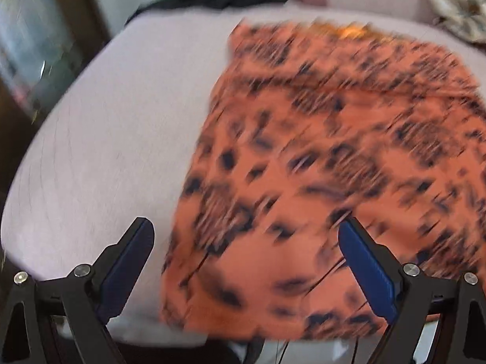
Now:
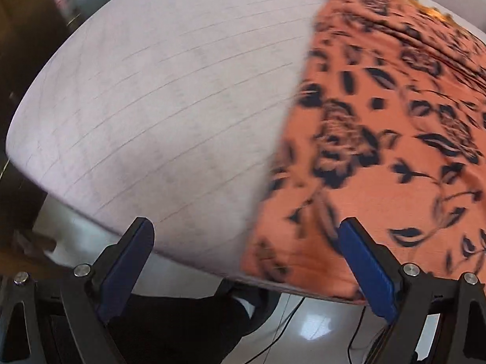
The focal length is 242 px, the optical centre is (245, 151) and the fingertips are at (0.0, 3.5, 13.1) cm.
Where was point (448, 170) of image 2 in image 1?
[339, 215]
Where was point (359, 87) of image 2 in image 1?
[239, 161]
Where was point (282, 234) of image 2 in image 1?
[177, 297]
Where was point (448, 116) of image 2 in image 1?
[341, 157]
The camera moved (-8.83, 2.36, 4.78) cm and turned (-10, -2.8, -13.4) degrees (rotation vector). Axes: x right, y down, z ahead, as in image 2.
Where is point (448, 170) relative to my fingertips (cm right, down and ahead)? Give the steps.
Same point in image 1: (339, 215)
Lens distortion: too large to triangulate
Depth ≈ 14.3 cm
Right of the camera ≈ 16.4 cm
Down from the camera ≈ 1.5 cm
From the fingertips = (right, down, depth) − fingertips = (16.4, 1.5, 14.3) − (0.0, 3.5, 13.1) = (16.4, -2.0, 1.2) cm
Between the fingers? no
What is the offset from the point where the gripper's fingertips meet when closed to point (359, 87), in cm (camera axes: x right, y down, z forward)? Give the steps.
Same point in image 1: (239, 161)
Lens distortion: too large to triangulate
Depth ≈ 18.2 cm
Right of the camera ≈ 9.6 cm
Down from the camera ≈ -5.4 cm
From the fingertips = (right, down, depth) − fingertips = (9.6, -5.4, 18.2) − (0.0, 3.5, 13.1) = (9.6, -8.9, 5.1) cm
Between the fingers? no
